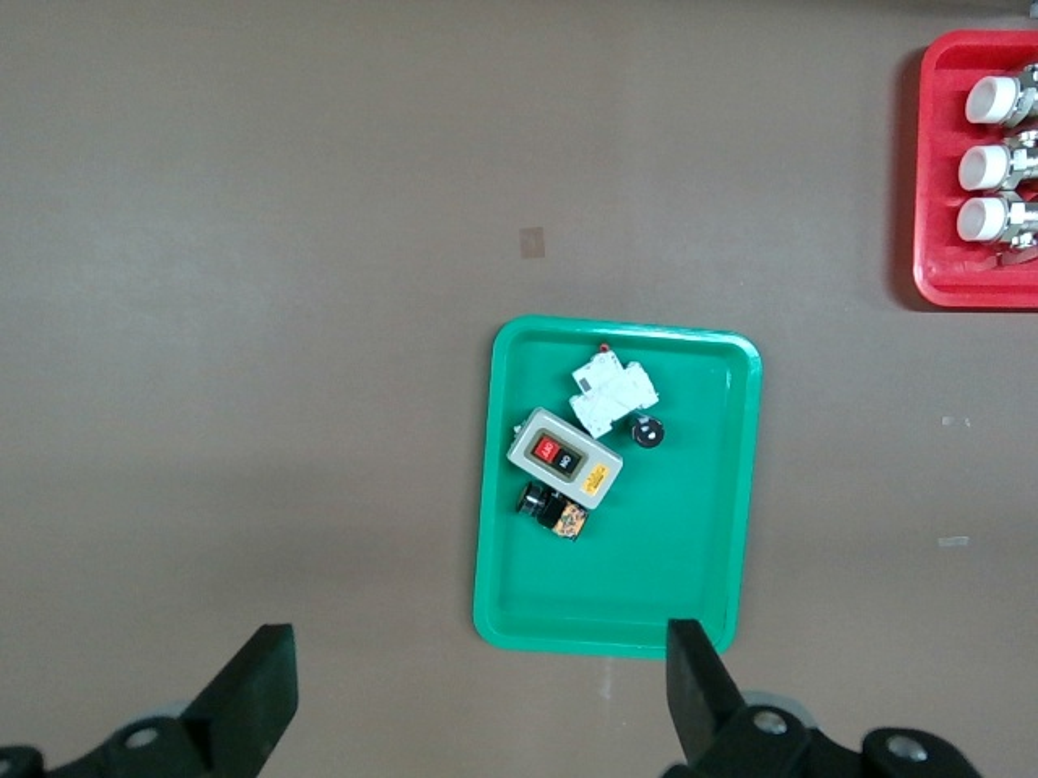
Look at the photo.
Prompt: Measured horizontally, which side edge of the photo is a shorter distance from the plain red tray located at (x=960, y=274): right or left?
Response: right

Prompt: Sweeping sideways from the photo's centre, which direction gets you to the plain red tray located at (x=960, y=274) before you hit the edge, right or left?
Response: right

